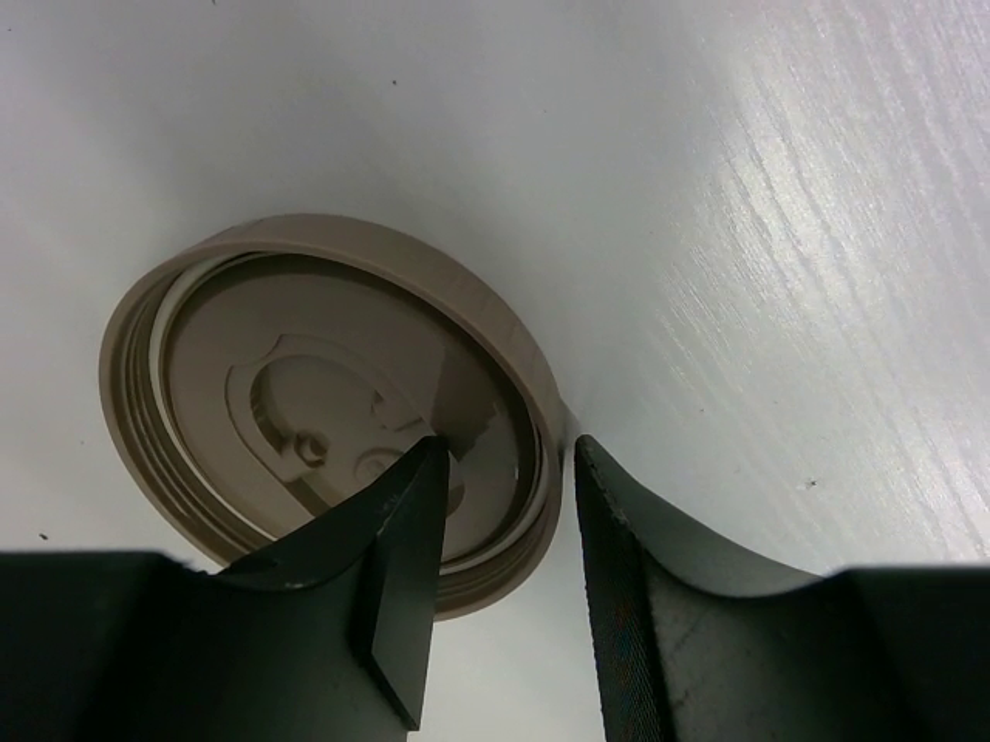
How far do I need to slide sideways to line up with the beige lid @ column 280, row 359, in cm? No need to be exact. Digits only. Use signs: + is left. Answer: 5
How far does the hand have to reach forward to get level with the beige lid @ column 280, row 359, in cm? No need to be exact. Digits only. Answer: 1
